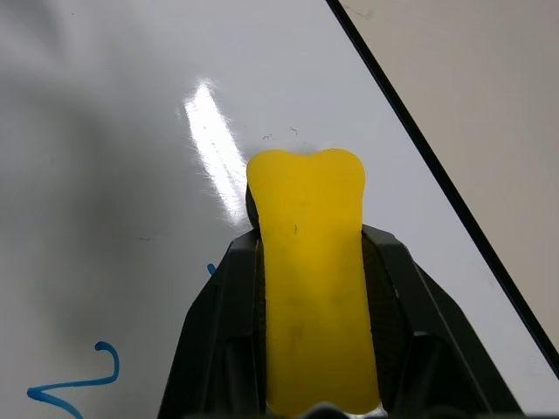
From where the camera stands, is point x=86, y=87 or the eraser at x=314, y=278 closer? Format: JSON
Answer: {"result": "eraser at x=314, y=278"}
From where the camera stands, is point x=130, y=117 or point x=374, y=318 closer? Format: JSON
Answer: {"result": "point x=374, y=318"}
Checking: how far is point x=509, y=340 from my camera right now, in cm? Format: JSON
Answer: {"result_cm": 12.0}
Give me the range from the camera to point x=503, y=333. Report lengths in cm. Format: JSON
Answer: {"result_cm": 12.0}
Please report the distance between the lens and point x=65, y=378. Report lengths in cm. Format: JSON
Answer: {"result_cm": 10.6}
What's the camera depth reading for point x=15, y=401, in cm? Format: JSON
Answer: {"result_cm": 10.3}
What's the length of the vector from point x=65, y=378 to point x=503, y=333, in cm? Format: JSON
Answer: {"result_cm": 14.7}
